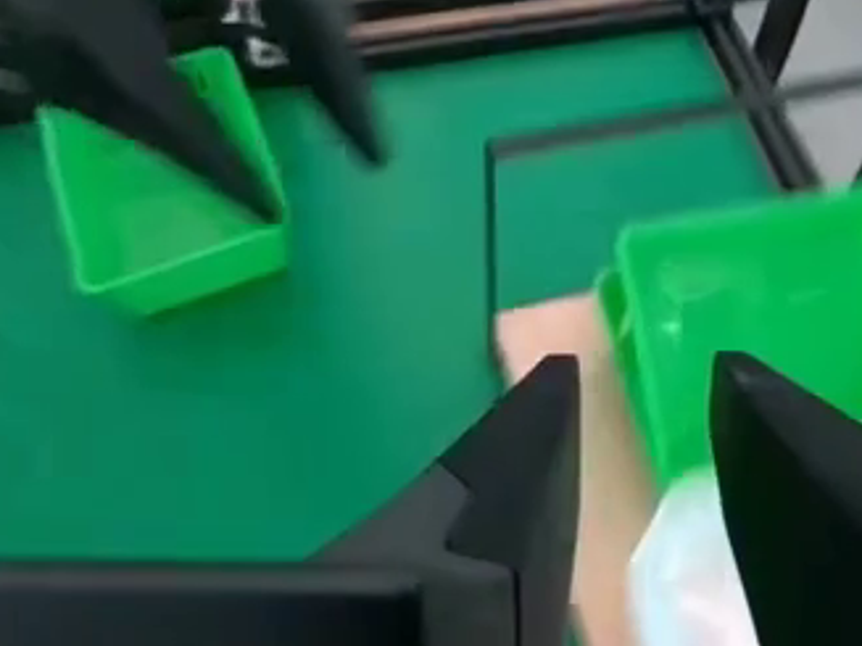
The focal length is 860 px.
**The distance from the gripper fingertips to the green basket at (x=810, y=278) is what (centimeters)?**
28.3 centimetres.

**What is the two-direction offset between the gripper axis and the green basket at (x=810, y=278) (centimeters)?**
9.8 centimetres right, 9.1 centimetres down.

